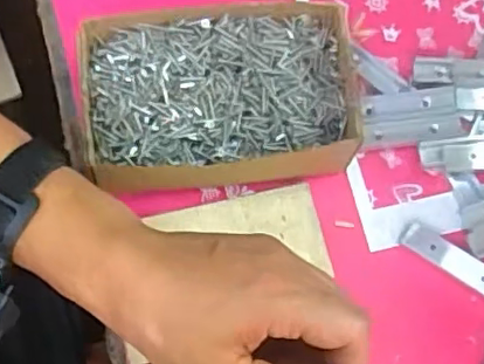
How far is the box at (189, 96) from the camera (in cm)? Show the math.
Edge pixels: (83, 112), (359, 86)
Real size: about 18.5 cm
Size in the image = sqrt((359 - 83)^2 + (112 - 86)^2) = 277 px
Focal length: about 680 px
Distance = focal length * real size / size in the image = 680 * 18.5 / 277 = 45.4 cm
